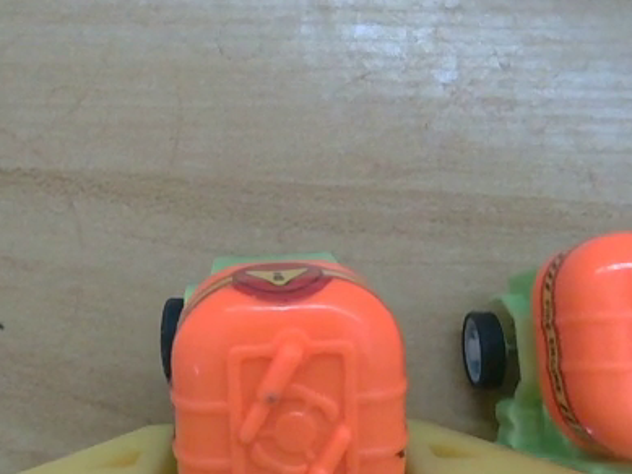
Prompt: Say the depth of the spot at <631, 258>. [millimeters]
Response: 84 mm

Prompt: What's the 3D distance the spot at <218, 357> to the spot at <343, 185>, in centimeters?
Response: 6.2 cm

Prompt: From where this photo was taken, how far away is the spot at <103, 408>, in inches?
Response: 4.4 in

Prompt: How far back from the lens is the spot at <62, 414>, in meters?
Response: 0.113 m

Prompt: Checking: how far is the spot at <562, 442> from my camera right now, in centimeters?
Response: 9.1 cm

